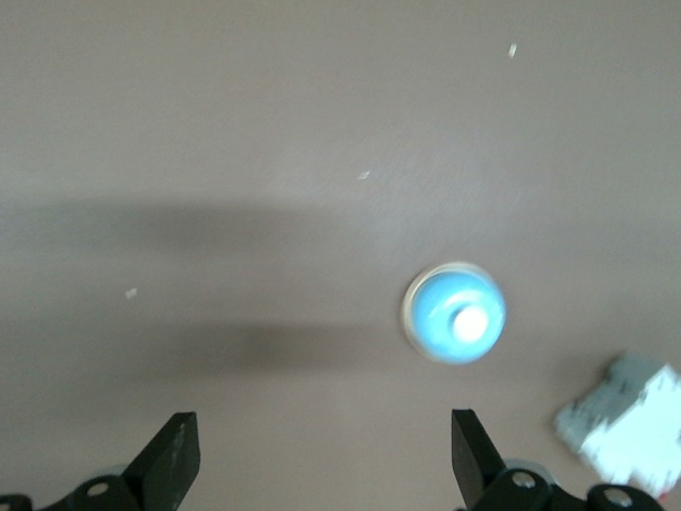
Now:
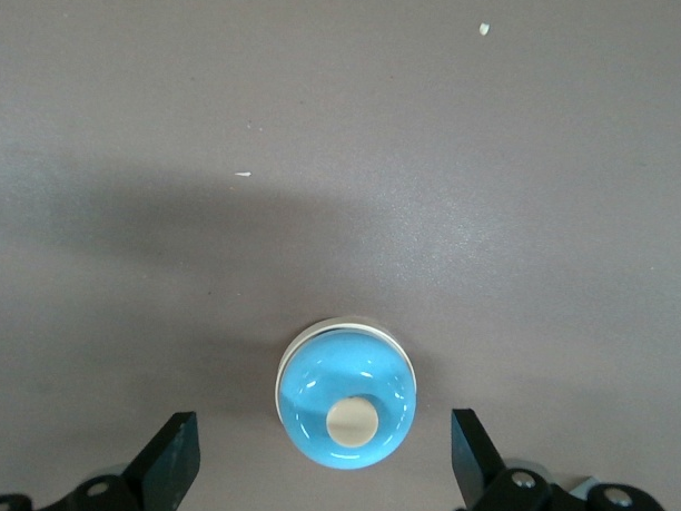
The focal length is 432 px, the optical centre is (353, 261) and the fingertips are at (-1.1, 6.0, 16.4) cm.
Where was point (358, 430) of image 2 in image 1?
[475, 330]
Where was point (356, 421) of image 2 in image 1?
[474, 323]
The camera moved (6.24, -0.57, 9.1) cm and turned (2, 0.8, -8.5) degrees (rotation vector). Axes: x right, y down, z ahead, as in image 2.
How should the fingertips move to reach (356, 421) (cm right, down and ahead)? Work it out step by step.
Same point in image 1: (474, 323)
Lens distortion: small
Corrected for the turn = (474, 323) rotated by (-2, -0.8, 8.5) degrees = (457, 355)
Parallax in x = 457 - 356 = 101 px
Pixels from centre = 457 - 353 = 104 px
Depth = (focal length * move right - pixels from centre * move ahead) / parallax = (432 * 6.24 - 104 * 9.1) / 101 = (2695.68 - 946.4) / 101 = 1749.28 / 101 = 17.3 cm
Right of the camera = (x - centre x) * depth / focal length = (356 - 353) * 17.3 / 432 = 0.1 cm
Down from the camera = (y - centre y) * depth / focal length = (421 - 261) * 17.3 / 432 = 6.4 cm
From the fingertips = (right, down, depth) - fingertips = (0.1, 6.4, 17.3) - (-1.1, 6.0, 16.4) = (1.2, 0.4, 0.9) cm
If I closed now, would that point be between the fingertips? maybe
